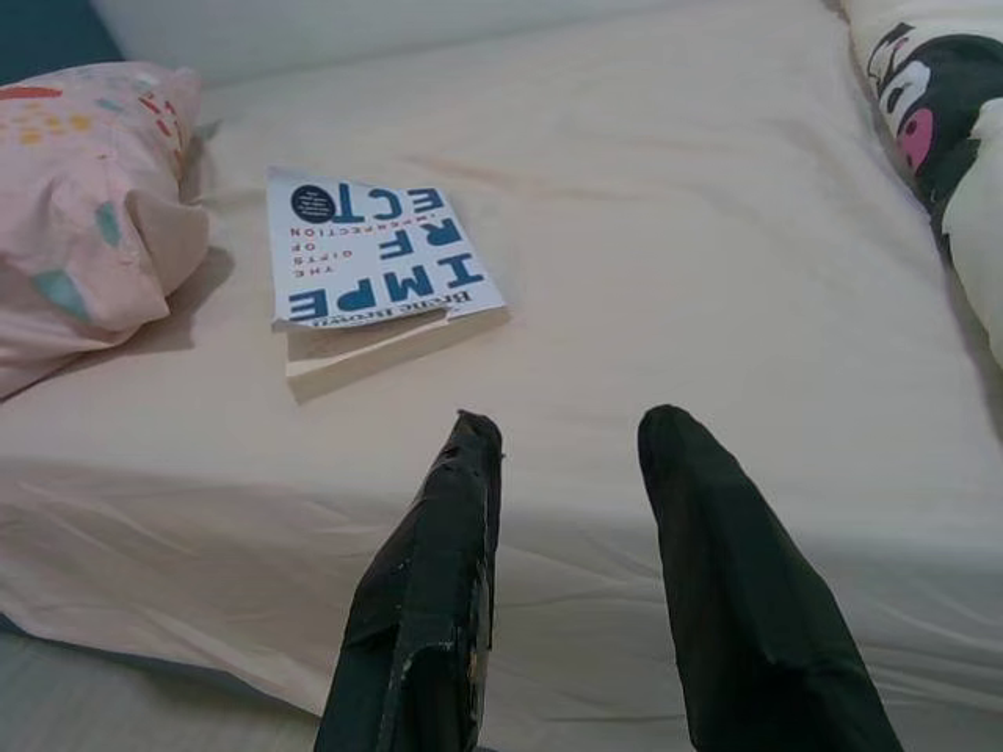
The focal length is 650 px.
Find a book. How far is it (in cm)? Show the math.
Location: (376, 259)
Edge pixels: (274, 290), (458, 221)
Size in the image = sqrt((458 - 274)^2 + (290 - 221)^2) = 197 px
Actual size: about 14.5 cm
Distance from the camera = focal length * actual size / size in the image = 650 * 14.5 / 197 = 47.8 cm
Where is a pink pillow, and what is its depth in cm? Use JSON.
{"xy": [86, 204], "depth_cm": 43.9}
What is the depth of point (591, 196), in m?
0.501
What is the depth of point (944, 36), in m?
0.430
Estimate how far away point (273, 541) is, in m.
0.366
